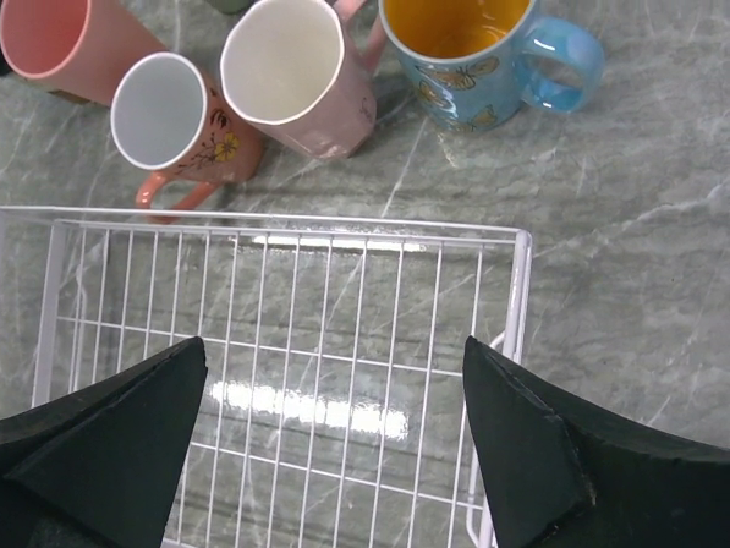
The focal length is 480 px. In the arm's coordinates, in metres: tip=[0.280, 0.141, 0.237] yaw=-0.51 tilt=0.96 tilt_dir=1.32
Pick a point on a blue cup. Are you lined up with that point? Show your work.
Blue cup: at (470, 92)
Where the gripper would land, going straight down: (448, 328)
Offset right in the picture: about 0.026 m
Offset up in the picture: about 0.144 m
Picture right, in the arm's axes = (cos(yaw), sin(yaw)) = (cos(-0.51), sin(-0.51)) = (0.873, -0.488)
Picture up, in the arm's axes = (-sin(yaw), cos(yaw)) = (0.488, 0.873)
Move = offset right * picture right + offset up * picture up = 0.026 * (0.873, -0.488) + 0.144 * (0.488, 0.873) = (0.093, 0.113) m
Target = tip + move = (0.280, 0.141) + (0.093, 0.113) = (0.373, 0.254) m
Distance to move = sqrt(0.093^2 + 0.113^2) = 0.146 m
Lined up (within 0.02 m)? 0.146 >= 0.02, so no
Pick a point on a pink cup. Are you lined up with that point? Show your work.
Pink cup: at (76, 48)
Where the gripper would land, going straight down: (448, 328)
Offset right in the picture: about -0.227 m
Offset up in the picture: about 0.191 m
Picture right, in the arm's axes = (cos(yaw), sin(yaw)) = (cos(-0.51), sin(-0.51)) = (0.873, -0.488)
Picture up, in the arm's axes = (-sin(yaw), cos(yaw)) = (0.488, 0.873)
Move = offset right * picture right + offset up * picture up = -0.227 * (0.873, -0.488) + 0.191 * (0.488, 0.873) = (-0.105, 0.278) m
Target = tip + move = (0.280, 0.141) + (-0.105, 0.278) = (0.175, 0.419) m
Distance to move = sqrt((-0.105)^2 + 0.278^2) = 0.297 m
Lined up (within 0.02 m)? 0.297 >= 0.02, so no
